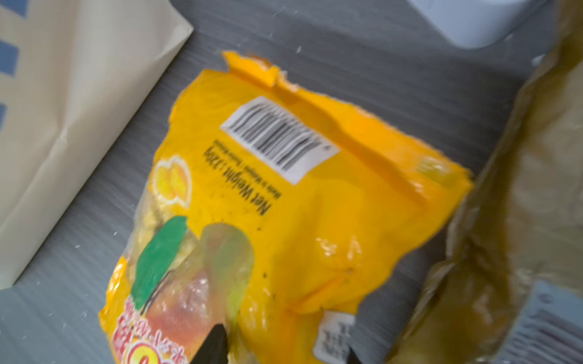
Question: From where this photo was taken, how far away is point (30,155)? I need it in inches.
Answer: 5.3

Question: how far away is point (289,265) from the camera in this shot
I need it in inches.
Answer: 3.1

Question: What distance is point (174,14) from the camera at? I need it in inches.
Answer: 7.1

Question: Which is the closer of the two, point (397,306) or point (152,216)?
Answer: point (152,216)

